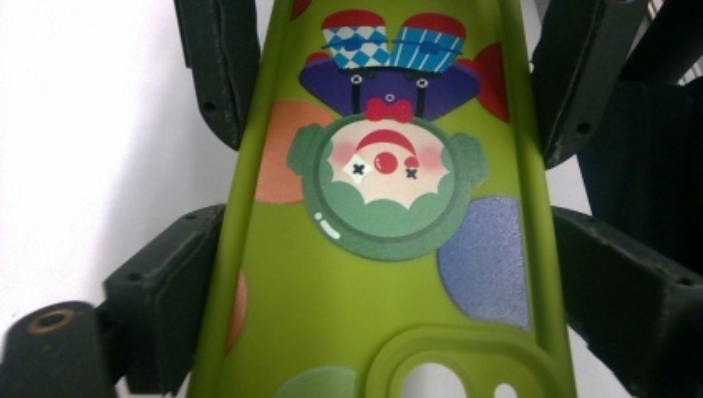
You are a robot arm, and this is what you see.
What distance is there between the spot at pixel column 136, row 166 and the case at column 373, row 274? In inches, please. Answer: roughly 6.1in
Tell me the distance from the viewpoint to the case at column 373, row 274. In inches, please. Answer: Estimated at 2.9in.
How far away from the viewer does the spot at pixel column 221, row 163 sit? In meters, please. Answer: The camera is 0.179m from the spot at pixel column 221, row 163.
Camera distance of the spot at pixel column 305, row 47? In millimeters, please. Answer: Looks like 96mm.
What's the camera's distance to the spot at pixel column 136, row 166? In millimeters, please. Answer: It's roughly 177mm from the lens.
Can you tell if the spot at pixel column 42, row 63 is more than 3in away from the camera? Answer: Yes
